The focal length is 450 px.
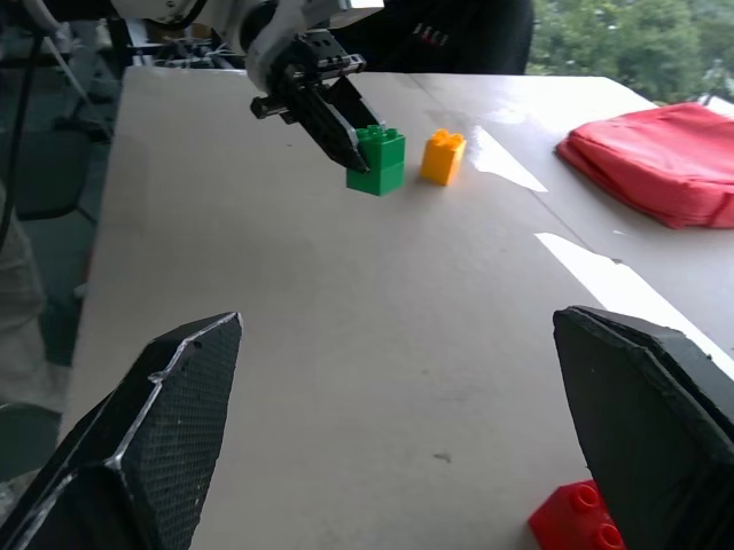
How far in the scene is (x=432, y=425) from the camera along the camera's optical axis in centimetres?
24.7

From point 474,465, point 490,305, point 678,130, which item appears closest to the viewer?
point 474,465

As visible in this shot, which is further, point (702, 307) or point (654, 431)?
point (702, 307)

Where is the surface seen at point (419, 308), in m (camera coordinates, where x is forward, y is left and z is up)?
(0.316, -0.041, -0.023)

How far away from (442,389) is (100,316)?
0.213m

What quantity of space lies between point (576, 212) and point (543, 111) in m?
0.272

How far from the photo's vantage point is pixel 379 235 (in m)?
0.373

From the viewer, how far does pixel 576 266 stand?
379 millimetres

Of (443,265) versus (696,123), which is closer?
(443,265)

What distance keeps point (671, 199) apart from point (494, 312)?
26.0 cm

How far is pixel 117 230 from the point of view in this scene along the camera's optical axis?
1.112 ft

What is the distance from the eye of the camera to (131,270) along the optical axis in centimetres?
30.9

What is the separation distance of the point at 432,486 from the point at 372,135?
0.742ft

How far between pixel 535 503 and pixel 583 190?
1.206ft

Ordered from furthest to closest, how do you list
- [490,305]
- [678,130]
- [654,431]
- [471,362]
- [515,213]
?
[678,130] > [515,213] > [490,305] > [471,362] > [654,431]

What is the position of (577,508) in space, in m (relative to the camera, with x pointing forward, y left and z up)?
(0.184, -0.090, -0.096)

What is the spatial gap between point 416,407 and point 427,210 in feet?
0.692

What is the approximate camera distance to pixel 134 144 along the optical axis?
0.440 metres

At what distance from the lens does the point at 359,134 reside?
317mm

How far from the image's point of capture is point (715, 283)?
38.6 cm

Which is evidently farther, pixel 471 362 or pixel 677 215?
pixel 677 215

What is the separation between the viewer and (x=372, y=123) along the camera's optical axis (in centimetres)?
33.6

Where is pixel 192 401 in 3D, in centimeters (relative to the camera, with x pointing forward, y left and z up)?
(7.4, 2.8, -2.1)
